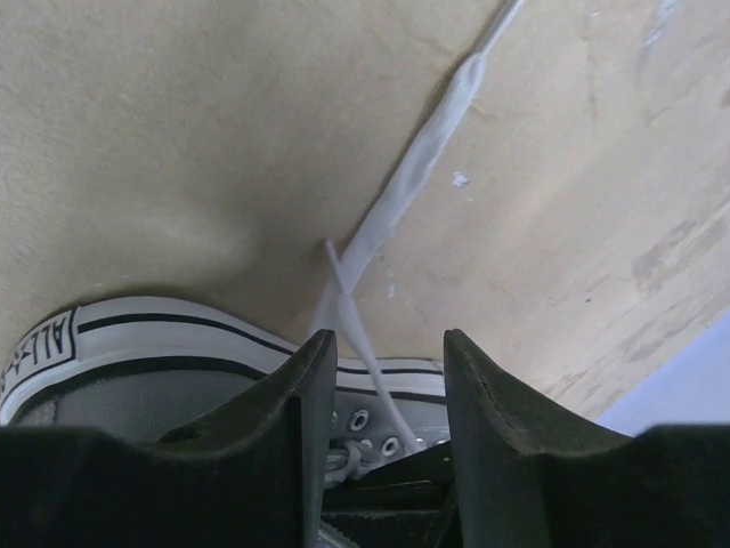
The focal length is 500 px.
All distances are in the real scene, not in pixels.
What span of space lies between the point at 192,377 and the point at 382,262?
0.261 feet

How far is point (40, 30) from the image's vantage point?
9.6 cm

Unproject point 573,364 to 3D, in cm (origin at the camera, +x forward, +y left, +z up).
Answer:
(38.0, -16.4, -7.1)

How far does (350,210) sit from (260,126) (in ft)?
0.143

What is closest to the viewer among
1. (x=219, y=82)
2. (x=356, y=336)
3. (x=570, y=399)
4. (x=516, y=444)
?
(x=516, y=444)

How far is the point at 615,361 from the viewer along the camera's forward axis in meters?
0.428

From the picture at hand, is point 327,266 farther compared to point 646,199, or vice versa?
point 646,199

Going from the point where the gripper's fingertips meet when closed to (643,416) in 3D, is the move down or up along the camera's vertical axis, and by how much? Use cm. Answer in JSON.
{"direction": "down", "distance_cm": 14.4}

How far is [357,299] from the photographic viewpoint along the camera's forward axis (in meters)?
0.196

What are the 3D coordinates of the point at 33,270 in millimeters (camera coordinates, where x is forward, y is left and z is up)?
(129, 83, 1)

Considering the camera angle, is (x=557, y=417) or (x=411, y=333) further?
(x=411, y=333)

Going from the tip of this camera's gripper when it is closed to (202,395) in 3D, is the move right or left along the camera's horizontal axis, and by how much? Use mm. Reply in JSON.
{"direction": "left", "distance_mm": 52}

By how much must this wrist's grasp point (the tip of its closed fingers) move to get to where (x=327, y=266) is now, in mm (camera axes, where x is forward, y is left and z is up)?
(27, 20, 20)

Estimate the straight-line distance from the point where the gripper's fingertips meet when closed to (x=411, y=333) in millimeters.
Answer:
86

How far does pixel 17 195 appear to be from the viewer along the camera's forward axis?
0.376ft

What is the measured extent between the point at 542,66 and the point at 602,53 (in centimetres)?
2.6

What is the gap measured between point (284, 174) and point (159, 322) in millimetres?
55

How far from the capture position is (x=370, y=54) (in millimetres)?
127

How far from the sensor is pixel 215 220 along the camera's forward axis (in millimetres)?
142

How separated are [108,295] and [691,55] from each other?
8.68 inches

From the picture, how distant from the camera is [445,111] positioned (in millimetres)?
150

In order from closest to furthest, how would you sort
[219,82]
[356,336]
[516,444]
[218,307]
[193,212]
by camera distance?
1. [516,444]
2. [219,82]
3. [193,212]
4. [218,307]
5. [356,336]

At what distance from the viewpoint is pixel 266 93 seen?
0.404 feet

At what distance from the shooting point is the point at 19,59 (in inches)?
3.86

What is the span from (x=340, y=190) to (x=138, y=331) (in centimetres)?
7.0

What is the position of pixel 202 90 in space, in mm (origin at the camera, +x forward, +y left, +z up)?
(116, 37, 42)
